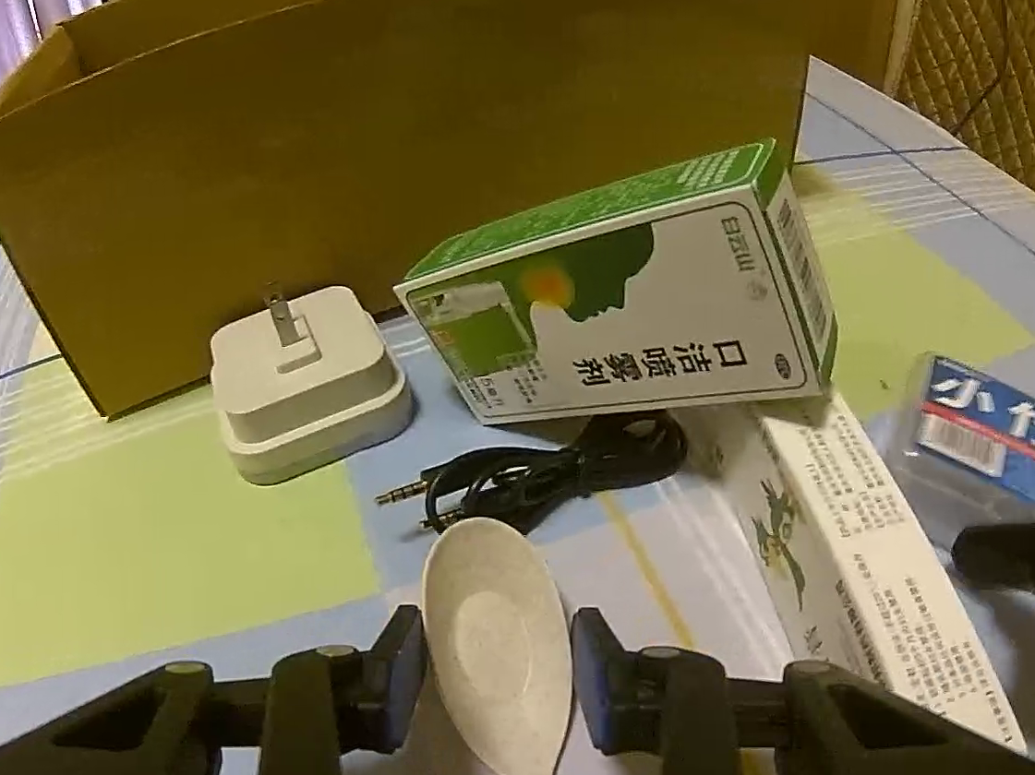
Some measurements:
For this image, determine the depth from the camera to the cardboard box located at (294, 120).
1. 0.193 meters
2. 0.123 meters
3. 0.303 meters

1.

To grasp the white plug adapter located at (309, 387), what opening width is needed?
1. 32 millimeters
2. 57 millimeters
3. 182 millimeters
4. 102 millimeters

2.

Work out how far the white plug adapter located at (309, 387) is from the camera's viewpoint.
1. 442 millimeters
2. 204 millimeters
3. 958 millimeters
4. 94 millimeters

2.

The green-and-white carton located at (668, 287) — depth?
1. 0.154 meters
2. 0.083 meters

1.

